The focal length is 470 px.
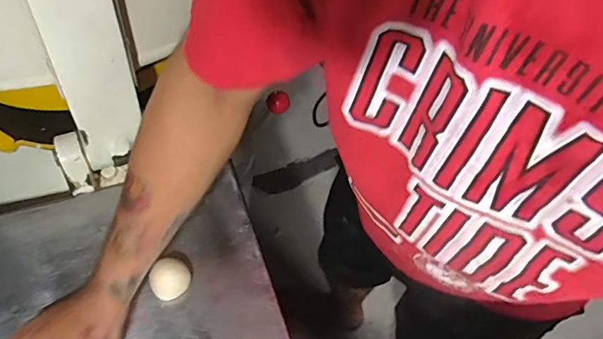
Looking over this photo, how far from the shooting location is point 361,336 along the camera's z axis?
1330 millimetres

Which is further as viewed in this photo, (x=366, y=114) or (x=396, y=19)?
(x=366, y=114)

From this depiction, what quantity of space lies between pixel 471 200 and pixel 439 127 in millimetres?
60

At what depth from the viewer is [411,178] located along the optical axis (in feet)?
1.109

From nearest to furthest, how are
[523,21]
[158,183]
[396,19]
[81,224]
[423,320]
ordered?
[523,21] → [396,19] → [158,183] → [81,224] → [423,320]

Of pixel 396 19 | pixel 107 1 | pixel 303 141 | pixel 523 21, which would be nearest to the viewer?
pixel 523 21

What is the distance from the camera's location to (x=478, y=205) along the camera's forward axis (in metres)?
0.320

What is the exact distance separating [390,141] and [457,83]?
0.083 metres

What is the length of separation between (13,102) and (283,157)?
1021mm

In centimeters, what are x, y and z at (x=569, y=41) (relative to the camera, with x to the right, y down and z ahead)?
(12.2, -5.9, 22.4)

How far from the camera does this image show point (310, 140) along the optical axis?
1575 millimetres

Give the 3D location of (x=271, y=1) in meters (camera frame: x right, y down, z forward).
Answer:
(-0.020, -0.108, 0.294)

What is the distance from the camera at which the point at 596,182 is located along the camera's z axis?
266mm

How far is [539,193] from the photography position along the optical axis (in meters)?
0.295

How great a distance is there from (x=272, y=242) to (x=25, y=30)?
999mm

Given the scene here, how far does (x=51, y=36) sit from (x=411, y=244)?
1.283 feet

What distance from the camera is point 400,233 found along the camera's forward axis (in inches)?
16.22

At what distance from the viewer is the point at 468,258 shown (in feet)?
1.198

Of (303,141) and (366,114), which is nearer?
(366,114)

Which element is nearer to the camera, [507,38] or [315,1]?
[507,38]

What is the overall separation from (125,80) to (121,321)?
250 mm

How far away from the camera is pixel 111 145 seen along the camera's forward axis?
0.539 meters

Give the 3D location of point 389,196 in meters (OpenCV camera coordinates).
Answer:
(0.068, 0.020, 0.381)
